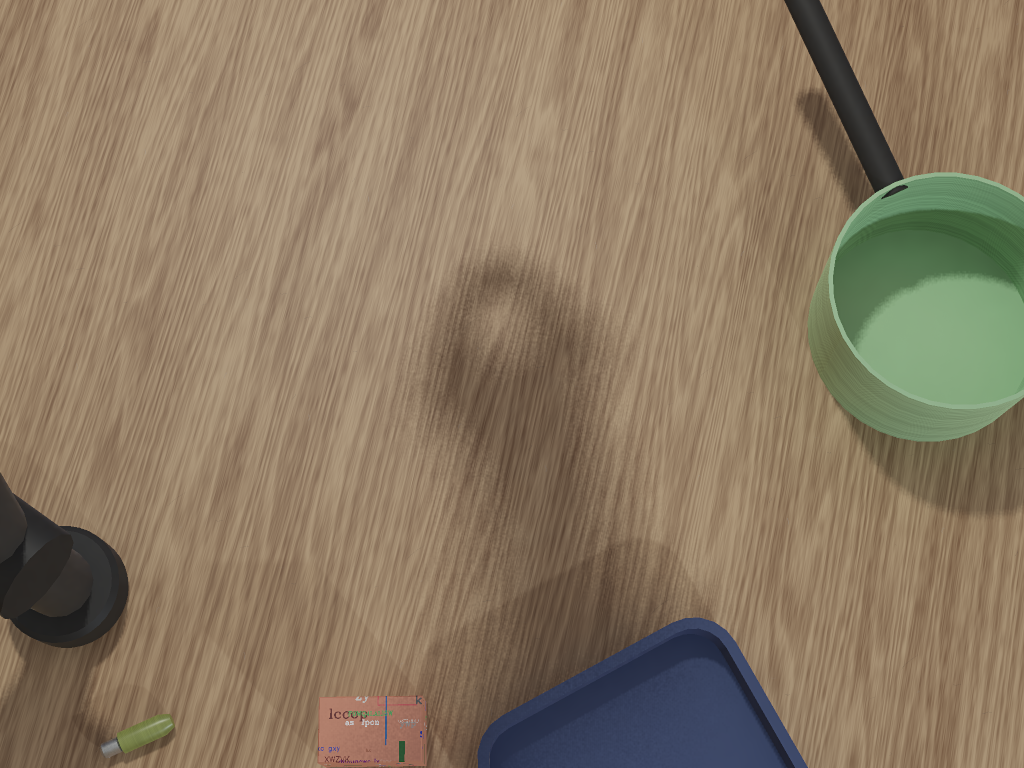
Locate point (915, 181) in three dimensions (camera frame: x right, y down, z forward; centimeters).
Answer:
(27.9, -14.0, 108.8)

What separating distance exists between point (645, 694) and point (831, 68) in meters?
0.451

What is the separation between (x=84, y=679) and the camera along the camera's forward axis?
42.65 inches

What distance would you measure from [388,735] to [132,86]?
53.9 cm

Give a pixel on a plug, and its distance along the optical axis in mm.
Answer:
(138, 735), 1058 mm

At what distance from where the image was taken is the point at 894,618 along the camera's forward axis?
109.3 cm

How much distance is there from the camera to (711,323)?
1.156 meters

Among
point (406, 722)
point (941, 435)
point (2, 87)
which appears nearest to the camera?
point (406, 722)

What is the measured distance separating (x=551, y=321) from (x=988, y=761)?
430 mm

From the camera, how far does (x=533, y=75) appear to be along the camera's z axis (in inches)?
47.80

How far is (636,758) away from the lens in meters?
1.064

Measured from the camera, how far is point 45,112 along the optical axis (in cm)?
120.7

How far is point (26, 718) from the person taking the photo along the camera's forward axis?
107.6cm

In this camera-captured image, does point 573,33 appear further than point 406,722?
Yes

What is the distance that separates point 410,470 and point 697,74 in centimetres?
38.0

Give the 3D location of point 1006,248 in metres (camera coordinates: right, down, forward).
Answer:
(0.358, -0.098, 1.139)

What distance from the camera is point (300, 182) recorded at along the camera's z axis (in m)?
1.189
